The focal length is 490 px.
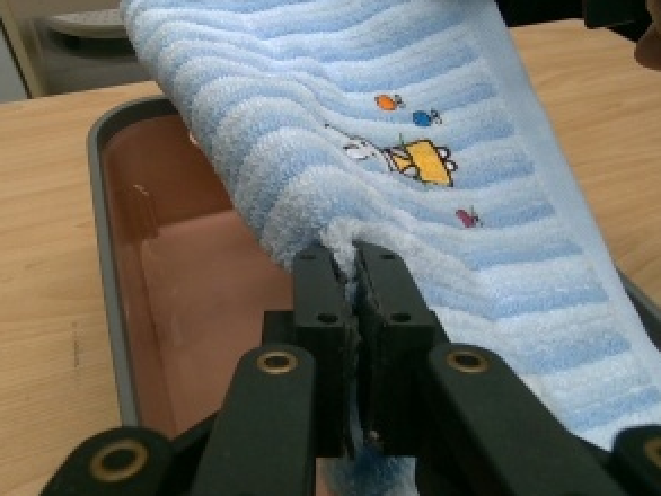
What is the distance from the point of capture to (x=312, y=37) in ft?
0.688

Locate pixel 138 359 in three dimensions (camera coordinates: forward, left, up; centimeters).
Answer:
(17.5, 7.1, -4.1)

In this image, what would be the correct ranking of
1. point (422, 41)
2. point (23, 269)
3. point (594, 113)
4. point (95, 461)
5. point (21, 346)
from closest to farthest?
1. point (95, 461)
2. point (422, 41)
3. point (21, 346)
4. point (23, 269)
5. point (594, 113)

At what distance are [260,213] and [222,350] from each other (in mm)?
149

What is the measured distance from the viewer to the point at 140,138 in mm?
274

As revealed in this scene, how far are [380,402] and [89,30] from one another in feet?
6.332

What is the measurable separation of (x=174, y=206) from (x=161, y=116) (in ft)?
0.199

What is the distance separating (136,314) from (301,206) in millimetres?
121

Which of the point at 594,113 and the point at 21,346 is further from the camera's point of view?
the point at 594,113

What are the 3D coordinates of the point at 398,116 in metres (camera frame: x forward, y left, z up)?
(0.199, -0.027, 0.053)

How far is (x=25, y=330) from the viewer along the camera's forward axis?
0.845ft

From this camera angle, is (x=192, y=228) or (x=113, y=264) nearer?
(x=113, y=264)

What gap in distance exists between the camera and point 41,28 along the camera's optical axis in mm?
1722

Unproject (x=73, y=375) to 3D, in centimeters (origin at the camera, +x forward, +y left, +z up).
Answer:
(24.2, 13.3, -6.6)

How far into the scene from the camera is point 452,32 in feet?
0.689

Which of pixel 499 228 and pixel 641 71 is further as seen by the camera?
pixel 641 71

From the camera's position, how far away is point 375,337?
0.269 ft

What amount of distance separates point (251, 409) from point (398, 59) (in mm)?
183

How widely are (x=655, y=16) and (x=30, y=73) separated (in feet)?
4.631

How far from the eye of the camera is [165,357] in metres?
0.252

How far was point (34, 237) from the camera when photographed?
1.000 feet

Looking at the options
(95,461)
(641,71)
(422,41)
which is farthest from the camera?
(641,71)

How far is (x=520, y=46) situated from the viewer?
57.8 cm
